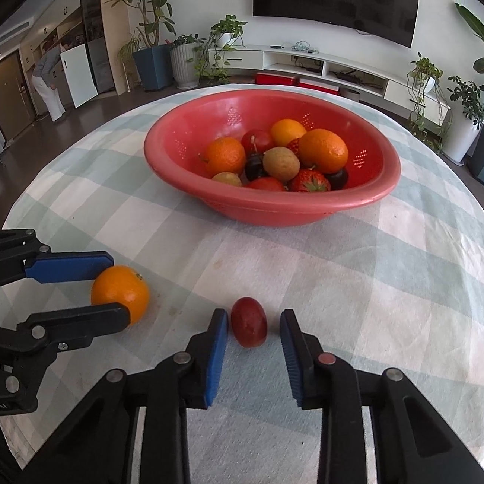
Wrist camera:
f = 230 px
If a divider is placed between the orange at [118, 290] and the small dark red oval fruit at [249, 322], on which side of it in the image does the orange at [118, 290] end up, right or left? Answer in JSON.
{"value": "left"}
Which way, leftward or rightward in the camera's view, must the small dark red oval fruit at [249, 322] be slid to knock into the orange at [118, 290]? Answer in JSON.
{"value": "leftward"}
